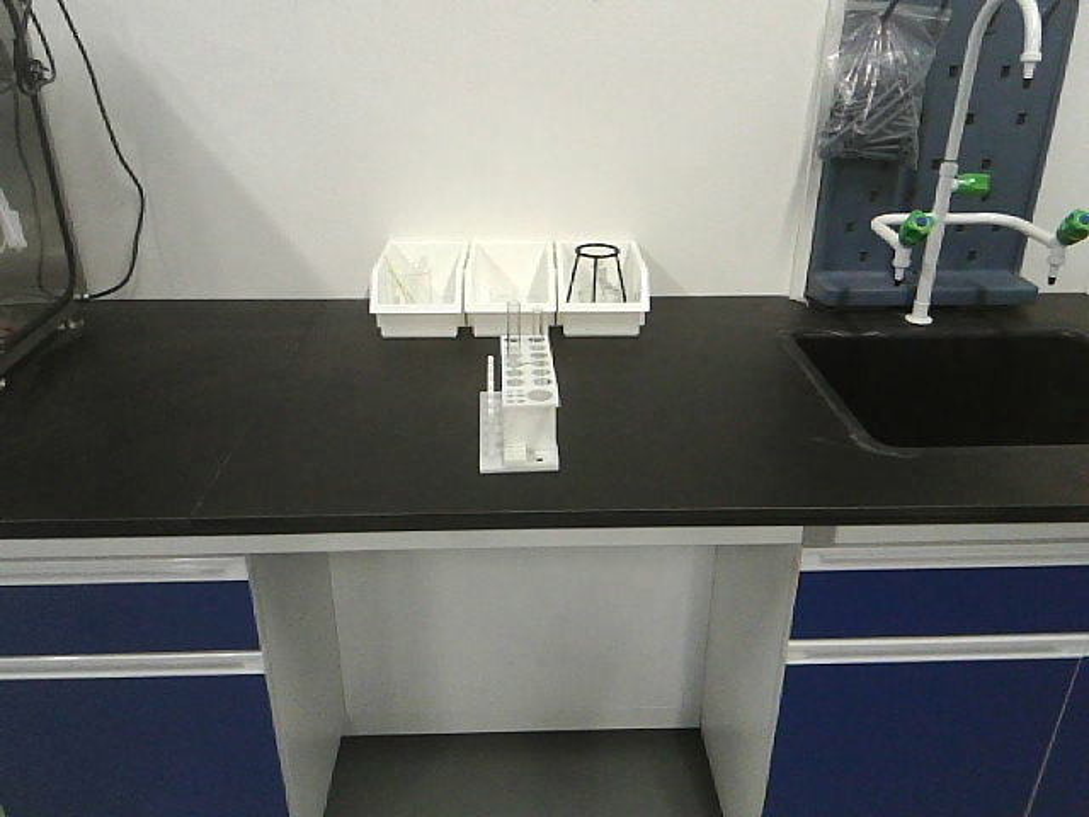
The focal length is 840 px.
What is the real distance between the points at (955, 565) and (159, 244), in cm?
144.6
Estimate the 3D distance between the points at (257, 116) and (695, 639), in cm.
122.7
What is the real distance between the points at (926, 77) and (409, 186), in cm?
92.3
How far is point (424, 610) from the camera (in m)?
1.47
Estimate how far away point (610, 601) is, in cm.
147.5
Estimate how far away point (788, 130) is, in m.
1.52
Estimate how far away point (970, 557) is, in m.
1.04
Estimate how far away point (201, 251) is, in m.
1.60
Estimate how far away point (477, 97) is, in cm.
148.4
